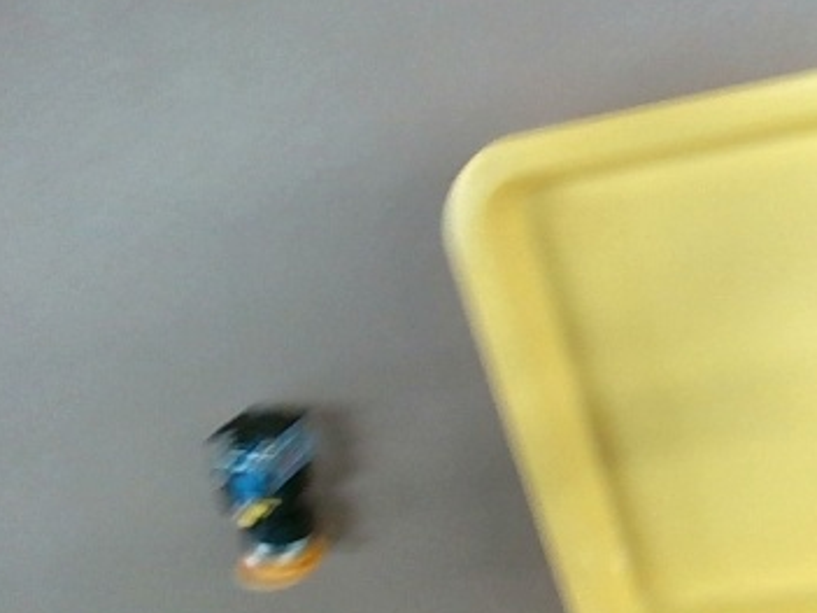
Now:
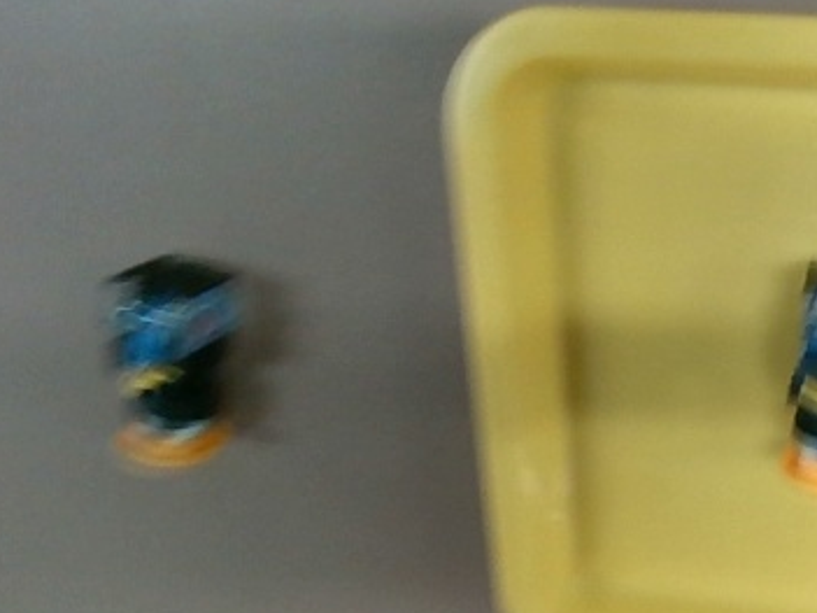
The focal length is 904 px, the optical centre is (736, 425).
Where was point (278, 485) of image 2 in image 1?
[375, 582]
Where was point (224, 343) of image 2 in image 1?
[307, 470]
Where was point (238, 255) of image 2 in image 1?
[308, 393]
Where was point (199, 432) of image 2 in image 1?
[301, 549]
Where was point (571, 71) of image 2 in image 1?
[539, 181]
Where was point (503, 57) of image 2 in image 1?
[484, 184]
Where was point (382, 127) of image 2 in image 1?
[401, 262]
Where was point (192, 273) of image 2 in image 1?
[273, 417]
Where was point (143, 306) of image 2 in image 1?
[239, 453]
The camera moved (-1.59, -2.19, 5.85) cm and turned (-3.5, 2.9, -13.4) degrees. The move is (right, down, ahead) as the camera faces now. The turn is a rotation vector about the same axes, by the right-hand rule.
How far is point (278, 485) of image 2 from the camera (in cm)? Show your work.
In image 1: (375, 582)
Lens distortion: small
Without the rotation = (375, 582) rotated by (3.5, -2.9, 13.4) degrees = (303, 435)
Parallax in y = 435 - 485 = -50 px
Pixels from centre = 435 - 425 = 10 px
Depth = (focal length * move down - pixels from centre * move ahead) / parallax = (904 * (-2.19) - 10 * 5.85) / (-50) = (-1979.76 - 58.5) / (-50) = -2038.26 / (-50) = 40.8 cm
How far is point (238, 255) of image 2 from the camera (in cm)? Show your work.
In image 1: (308, 393)
Lens distortion: small
Without the rotation = (308, 393) rotated by (3.5, -2.9, 13.4) degrees = (274, 229)
Parallax in x = 274 - 238 = 36 px
Pixels from centre = 274 - 736 = -462 px
Depth = (focal length * move right - pixels from centre * move ahead) / parallax = (904 * (-1.59) - (-462) * 5.85) / 36 = (-1437.36 - (-2702.7)) / 36 = 1265.34 / 36 = 35.1 cm
